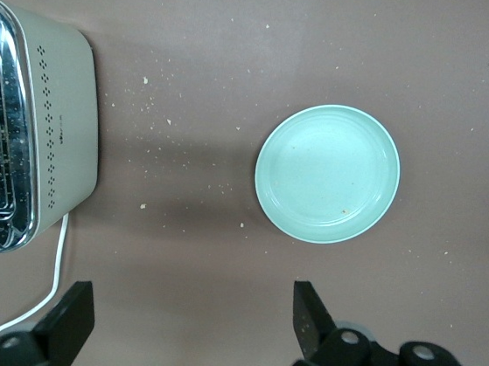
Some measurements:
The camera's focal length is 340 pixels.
required lateral move for the toaster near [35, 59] = left
forward gap from the fingertips along the approach axis to the toaster = 16.5 cm
the crumb-dotted blue plate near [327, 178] sideways distance from gripper = right 17.1 cm
the crumb-dotted blue plate offset from the jaw tips along pointing direction = 32.9 cm
